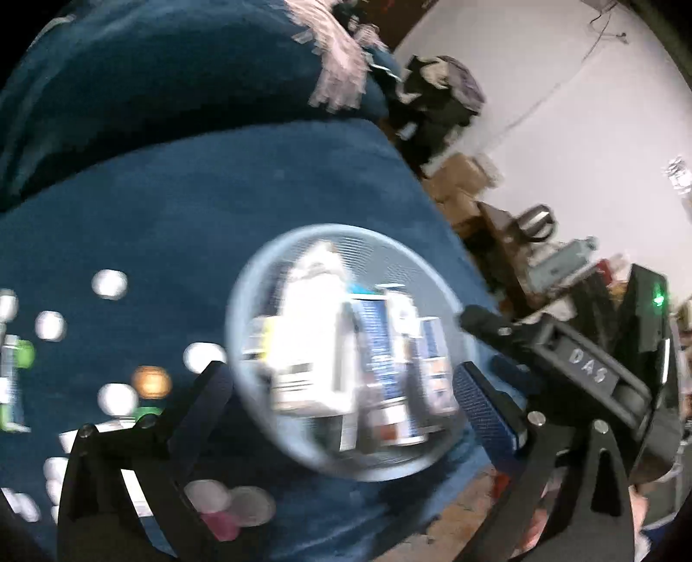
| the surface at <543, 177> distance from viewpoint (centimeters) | 109.4 |
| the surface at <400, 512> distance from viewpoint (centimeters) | 21.2 |
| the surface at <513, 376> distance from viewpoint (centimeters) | 19.1 |
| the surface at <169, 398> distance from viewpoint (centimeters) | 18.7 |
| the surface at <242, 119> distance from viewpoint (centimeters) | 40.0 |
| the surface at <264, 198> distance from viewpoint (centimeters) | 36.4 |
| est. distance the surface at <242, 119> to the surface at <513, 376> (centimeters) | 56.1 |
